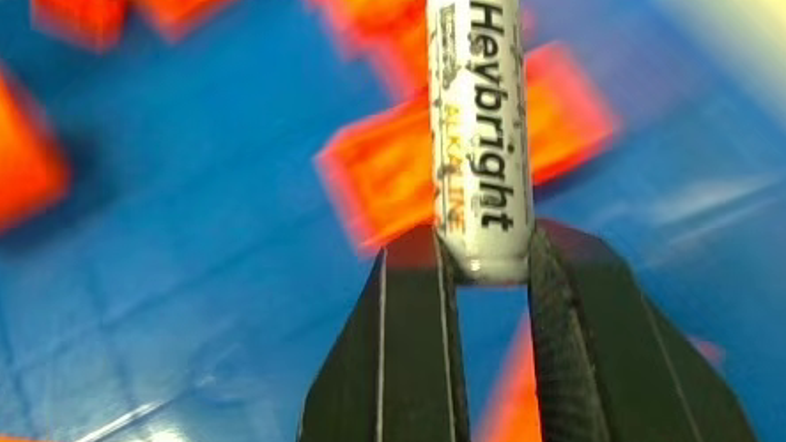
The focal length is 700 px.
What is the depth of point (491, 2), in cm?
10.4
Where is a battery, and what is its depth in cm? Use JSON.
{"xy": [480, 114], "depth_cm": 10.0}
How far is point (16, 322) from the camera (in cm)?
18.5
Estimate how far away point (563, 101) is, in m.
0.194
